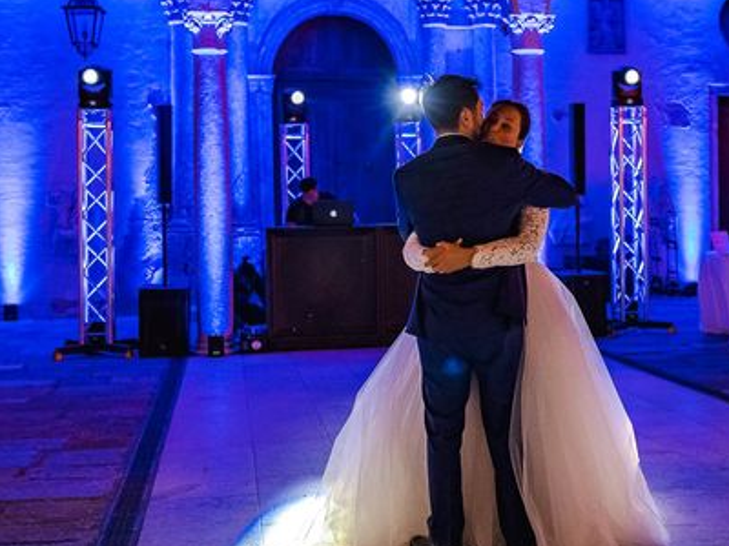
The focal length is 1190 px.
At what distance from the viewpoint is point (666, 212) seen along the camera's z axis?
1440cm

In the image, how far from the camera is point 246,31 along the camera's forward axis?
13.5 m

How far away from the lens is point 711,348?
377 inches

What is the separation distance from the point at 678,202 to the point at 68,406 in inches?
357

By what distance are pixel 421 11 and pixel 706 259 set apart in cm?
509

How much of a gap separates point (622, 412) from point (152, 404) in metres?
4.26

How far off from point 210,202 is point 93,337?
1.47 meters

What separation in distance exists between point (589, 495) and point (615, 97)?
756 cm

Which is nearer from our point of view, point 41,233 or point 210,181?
point 210,181

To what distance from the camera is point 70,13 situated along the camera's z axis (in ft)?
41.4

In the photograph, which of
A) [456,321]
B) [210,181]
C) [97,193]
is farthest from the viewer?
[97,193]

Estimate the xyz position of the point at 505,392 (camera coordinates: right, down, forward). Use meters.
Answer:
(0.46, 0.38, 3.83)

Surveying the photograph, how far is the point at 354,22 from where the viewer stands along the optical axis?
1425cm

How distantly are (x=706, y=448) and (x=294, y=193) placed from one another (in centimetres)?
808

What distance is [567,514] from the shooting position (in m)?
3.85

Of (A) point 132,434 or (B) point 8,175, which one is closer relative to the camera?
(A) point 132,434

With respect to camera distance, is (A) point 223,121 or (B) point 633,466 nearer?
(B) point 633,466

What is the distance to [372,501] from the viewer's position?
4.16 metres

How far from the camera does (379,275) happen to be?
1033cm

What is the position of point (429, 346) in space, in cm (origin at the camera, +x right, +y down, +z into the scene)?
(21, 24, 386)

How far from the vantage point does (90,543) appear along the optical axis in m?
4.55

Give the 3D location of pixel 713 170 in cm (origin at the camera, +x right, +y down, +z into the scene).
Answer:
(433, -128, 1455)

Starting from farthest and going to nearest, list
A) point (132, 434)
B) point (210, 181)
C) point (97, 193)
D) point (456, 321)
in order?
point (97, 193) > point (210, 181) > point (132, 434) > point (456, 321)
